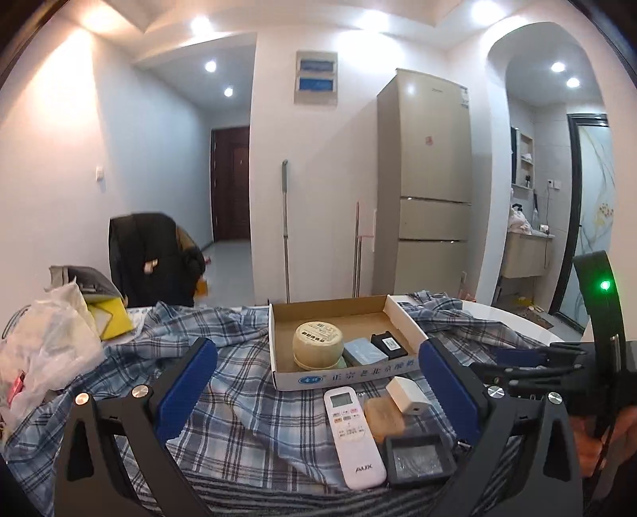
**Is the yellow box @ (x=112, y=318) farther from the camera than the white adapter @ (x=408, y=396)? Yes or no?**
yes

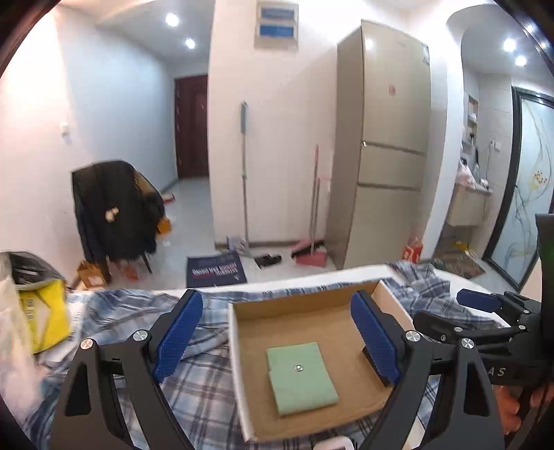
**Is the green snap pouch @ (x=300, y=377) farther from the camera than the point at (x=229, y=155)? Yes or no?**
no

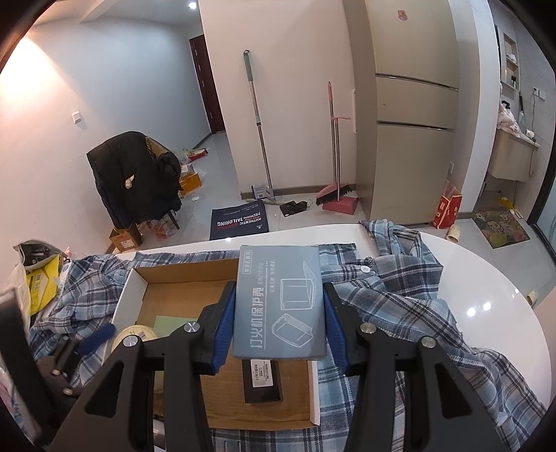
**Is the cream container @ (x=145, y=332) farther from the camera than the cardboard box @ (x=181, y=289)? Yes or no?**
no

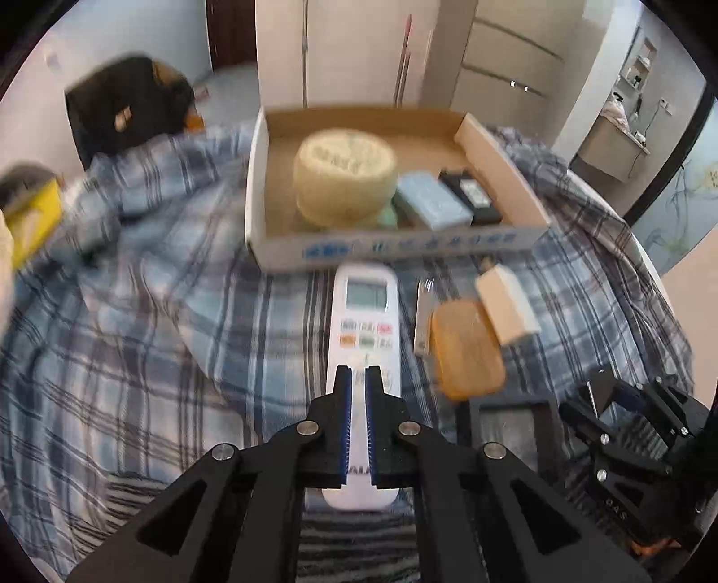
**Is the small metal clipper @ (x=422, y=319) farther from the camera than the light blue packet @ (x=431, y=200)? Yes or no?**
no

